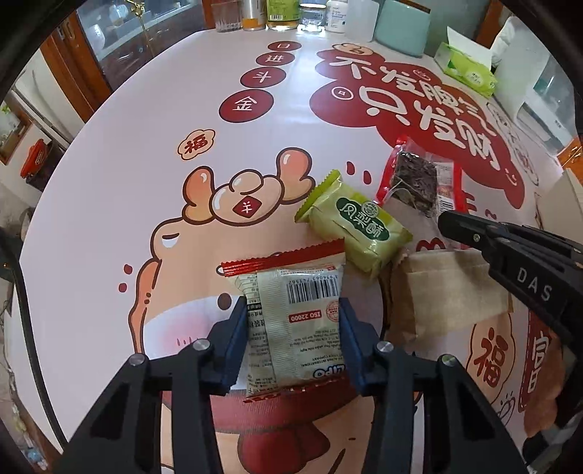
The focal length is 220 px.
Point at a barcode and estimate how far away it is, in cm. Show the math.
Position in the image: (300, 292)
Endpoints: (287, 292), (337, 286)
Size in pixels = √((337 - 287)² + (292 - 286)²) = 50 px
True size ≈ 2.5 cm
Depth = focal length × true size / size in pixels = 220 × 2.5 / 50 = 11.0 cm
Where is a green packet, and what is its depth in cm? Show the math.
Position in the image: (337, 211)
Endpoints: (311, 191), (390, 259)
Size in pixels = √((390 - 311)² + (259 - 191)²) = 104 px
True size ≈ 6.3 cm
Depth = focal length × true size / size in pixels = 220 × 6.3 / 104 = 13.3 cm
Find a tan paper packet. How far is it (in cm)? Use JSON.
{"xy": [442, 292], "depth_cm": 11.5}
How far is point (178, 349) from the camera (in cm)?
11.6
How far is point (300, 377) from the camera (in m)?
0.099
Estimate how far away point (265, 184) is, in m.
0.155
